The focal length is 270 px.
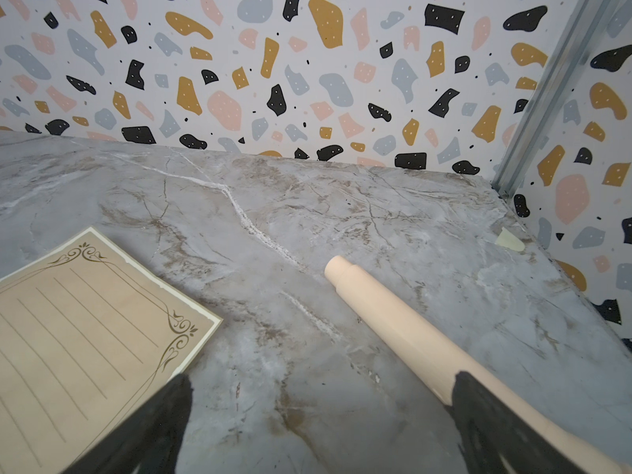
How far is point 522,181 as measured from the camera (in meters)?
0.44

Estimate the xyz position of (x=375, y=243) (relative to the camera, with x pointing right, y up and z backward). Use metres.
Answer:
(0.069, -0.007, -0.305)

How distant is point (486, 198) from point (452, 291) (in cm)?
21.3

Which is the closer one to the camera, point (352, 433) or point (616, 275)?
point (352, 433)

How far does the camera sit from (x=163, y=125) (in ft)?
1.58

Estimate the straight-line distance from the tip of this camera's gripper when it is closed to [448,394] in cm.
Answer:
12.1

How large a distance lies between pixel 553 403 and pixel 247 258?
10.70 inches

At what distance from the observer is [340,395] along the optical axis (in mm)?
184

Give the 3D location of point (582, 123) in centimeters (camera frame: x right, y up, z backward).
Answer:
(35.5, 14.2, -34.3)

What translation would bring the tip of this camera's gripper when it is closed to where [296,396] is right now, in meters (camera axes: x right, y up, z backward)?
(-0.014, -0.052, -0.088)

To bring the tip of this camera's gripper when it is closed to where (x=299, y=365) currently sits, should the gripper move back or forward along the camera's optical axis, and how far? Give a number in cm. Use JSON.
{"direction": "forward", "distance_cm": 10.4}

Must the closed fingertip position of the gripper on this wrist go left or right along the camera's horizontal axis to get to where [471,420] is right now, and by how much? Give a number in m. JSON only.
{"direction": "right", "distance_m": 0.047}

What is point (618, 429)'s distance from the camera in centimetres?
17.5

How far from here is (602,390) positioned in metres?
0.19

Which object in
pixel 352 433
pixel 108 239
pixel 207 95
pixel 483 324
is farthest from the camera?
pixel 207 95

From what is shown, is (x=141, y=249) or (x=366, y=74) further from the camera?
(x=366, y=74)

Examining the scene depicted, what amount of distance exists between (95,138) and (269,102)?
341 millimetres

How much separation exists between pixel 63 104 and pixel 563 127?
808mm

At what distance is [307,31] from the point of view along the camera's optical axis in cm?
38.2

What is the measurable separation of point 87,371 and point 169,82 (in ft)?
1.38

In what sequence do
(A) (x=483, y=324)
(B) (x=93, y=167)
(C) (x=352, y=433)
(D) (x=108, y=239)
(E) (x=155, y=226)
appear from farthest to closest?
(B) (x=93, y=167) > (E) (x=155, y=226) > (D) (x=108, y=239) > (A) (x=483, y=324) > (C) (x=352, y=433)

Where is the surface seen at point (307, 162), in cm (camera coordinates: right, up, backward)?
(-1.3, 12.0, -45.7)

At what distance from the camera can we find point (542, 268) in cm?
28.9

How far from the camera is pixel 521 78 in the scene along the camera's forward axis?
0.39 meters

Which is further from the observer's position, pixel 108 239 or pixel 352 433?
pixel 108 239

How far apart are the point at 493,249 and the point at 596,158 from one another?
17.7cm

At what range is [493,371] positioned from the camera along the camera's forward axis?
201 mm
